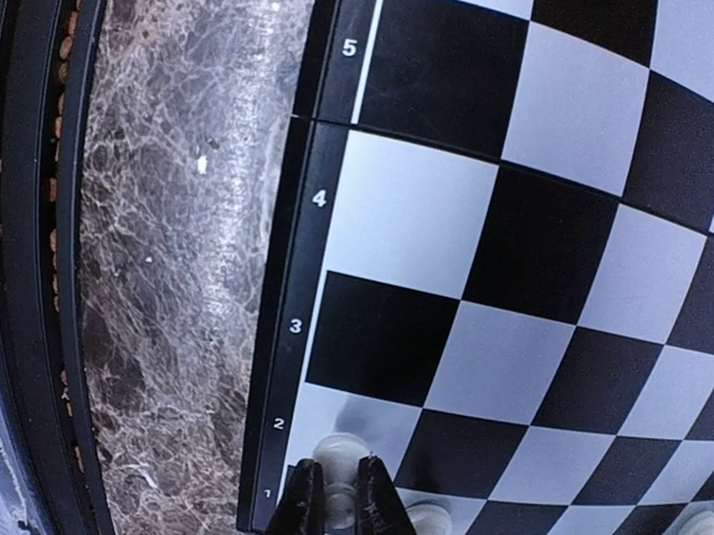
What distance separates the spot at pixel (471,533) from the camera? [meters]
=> 0.122 m
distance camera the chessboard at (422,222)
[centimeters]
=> 9.1 cm
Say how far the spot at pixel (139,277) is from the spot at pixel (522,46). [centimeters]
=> 12.0 cm
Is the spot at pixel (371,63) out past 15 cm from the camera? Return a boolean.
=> false
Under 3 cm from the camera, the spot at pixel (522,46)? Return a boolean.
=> false
